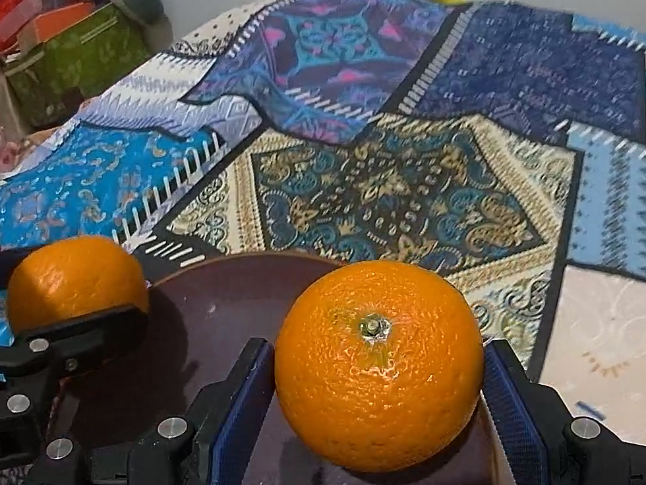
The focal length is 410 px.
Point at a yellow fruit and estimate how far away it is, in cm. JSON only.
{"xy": [378, 366], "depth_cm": 9.4}
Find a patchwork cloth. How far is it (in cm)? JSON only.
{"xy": [553, 161], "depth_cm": 25.6}
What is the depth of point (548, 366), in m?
0.168
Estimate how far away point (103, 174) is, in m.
0.261
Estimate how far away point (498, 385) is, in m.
0.095
